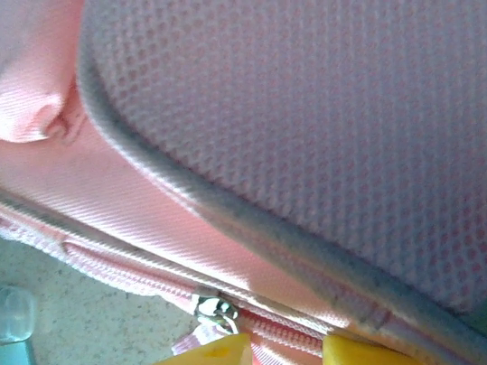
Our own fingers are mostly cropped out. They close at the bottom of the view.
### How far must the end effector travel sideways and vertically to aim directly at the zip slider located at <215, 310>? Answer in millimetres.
left by 21 / up by 5

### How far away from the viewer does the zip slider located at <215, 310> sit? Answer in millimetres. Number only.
100

